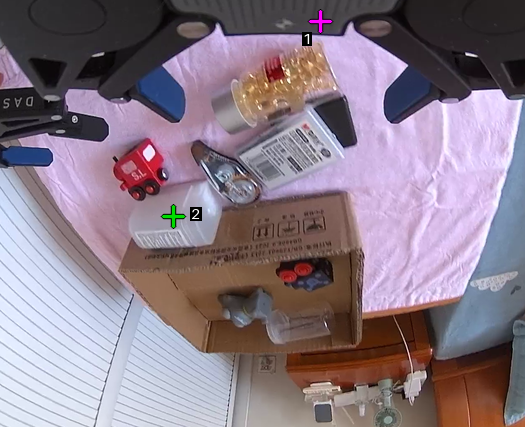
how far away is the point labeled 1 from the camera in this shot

~2.1 in.

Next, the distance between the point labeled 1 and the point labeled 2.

~9.7 in.

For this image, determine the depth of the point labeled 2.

~10.9 in.

